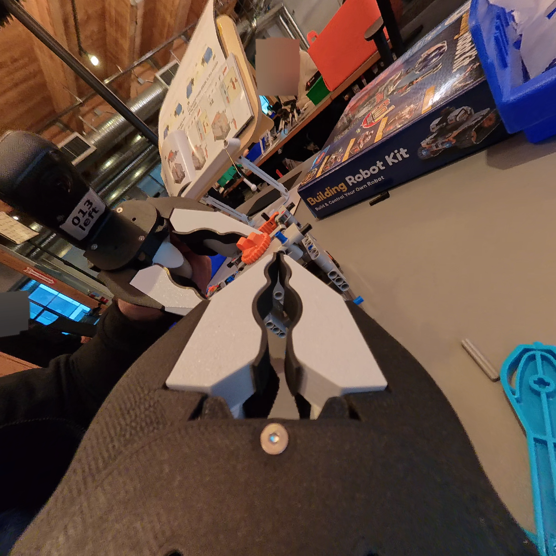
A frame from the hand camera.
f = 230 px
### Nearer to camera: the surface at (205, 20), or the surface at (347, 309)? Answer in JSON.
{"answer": "surface at (347, 309)"}

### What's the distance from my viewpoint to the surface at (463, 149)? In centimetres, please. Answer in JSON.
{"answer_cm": 22.3}

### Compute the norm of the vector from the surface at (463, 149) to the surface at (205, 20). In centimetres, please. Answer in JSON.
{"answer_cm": 53.9}

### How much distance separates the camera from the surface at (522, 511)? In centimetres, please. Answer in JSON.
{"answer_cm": 8.9}

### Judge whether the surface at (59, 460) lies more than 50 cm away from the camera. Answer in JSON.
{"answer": false}

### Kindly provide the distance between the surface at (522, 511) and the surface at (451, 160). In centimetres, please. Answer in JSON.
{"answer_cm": 26.6}

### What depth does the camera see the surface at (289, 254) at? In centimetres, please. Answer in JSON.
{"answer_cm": 16.6}

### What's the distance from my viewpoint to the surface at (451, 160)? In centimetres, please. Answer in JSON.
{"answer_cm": 23.5}

